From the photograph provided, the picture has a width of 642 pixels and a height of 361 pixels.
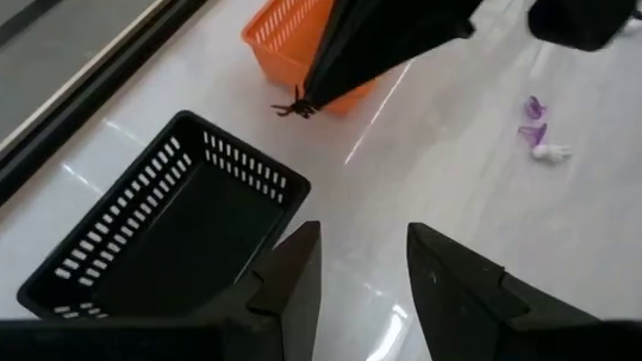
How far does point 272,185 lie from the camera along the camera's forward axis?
295 mm

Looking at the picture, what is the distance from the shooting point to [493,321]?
6.1 cm

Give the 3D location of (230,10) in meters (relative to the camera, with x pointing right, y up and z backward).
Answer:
(-0.092, 0.174, -0.391)

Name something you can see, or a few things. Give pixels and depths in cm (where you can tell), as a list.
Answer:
- small black spidery plastic trinket (295, 107)
- orange slotted rectangular plastic basket (292, 26): 37.2 cm

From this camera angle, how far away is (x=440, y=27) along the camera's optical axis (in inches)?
6.89

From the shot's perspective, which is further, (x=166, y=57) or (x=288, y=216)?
(x=166, y=57)

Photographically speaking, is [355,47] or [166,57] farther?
[166,57]

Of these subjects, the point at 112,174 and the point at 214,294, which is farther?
the point at 112,174

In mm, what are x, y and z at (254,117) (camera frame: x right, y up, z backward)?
(-60, 57, -347)

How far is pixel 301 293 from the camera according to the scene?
2.88 inches

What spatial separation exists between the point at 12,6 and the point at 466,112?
1.716 m

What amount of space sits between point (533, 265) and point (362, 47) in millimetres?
247

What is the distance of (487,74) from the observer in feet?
1.266

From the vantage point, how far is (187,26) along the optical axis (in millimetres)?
379

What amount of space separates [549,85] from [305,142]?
26.2 cm

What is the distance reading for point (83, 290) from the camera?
26.9 cm

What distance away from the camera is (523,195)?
338mm

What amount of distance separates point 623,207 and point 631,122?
0.100m
